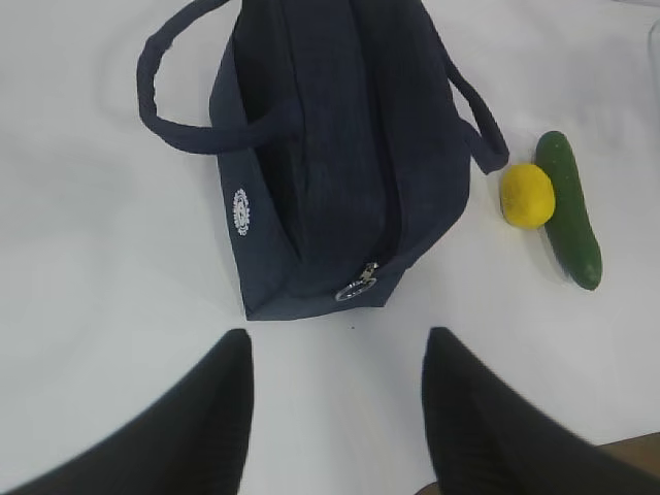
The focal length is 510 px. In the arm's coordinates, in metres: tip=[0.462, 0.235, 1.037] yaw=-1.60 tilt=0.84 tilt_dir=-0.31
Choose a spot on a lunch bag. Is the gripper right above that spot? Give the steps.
Lunch bag: at (331, 155)
Where the gripper would land: (214, 431)
Offset right in the picture ≈ 0.033 m
Offset up in the picture ≈ 0.137 m
Picture right, in the arm's axes = (cos(yaw), sin(yaw)) = (cos(-1.60), sin(-1.60)) = (-0.029, -1.000)
Picture up, in the arm's axes = (-sin(yaw), cos(yaw)) = (1.000, -0.029)
Move = offset right * picture right + offset up * picture up = 0.033 * (-0.029, -1.000) + 0.137 * (1.000, -0.029) = (0.136, -0.037) m
Goal = tip + move = (0.462, 0.235) + (0.136, -0.037) = (0.598, 0.198) m
Distance to move = sqrt(0.136^2 + (-0.037)^2) = 0.141 m
Lined up (within 0.02 m)? 0.141 >= 0.02, so no
